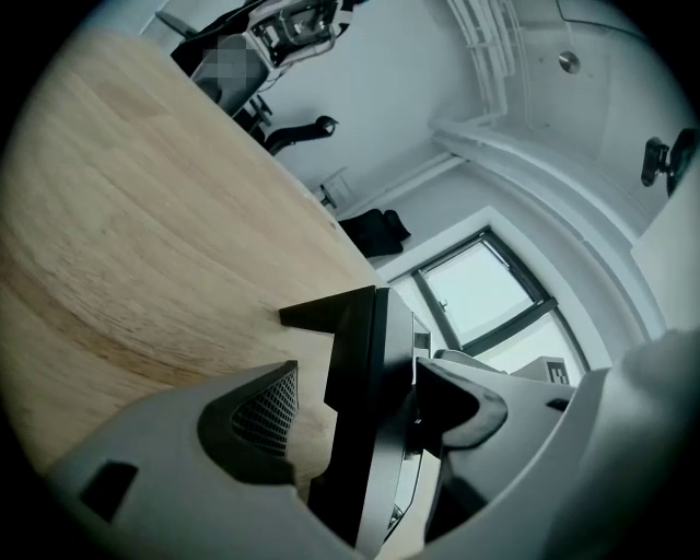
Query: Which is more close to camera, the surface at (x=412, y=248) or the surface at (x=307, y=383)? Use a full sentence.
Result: The nearer to the camera, of the surface at (x=412, y=248) and the surface at (x=307, y=383), is the surface at (x=307, y=383).
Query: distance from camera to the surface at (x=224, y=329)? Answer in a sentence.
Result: The distance from the camera to the surface at (x=224, y=329) comes out to 0.09m.
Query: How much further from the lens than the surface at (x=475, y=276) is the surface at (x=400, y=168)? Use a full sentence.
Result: Relative to the surface at (x=475, y=276), the surface at (x=400, y=168) is further back by 0.50m.
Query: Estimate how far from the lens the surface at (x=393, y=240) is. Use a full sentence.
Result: The range from the camera to the surface at (x=393, y=240) is 1.50m.
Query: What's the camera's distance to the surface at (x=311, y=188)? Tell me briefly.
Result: The camera is separated from the surface at (x=311, y=188) by 1.85m.
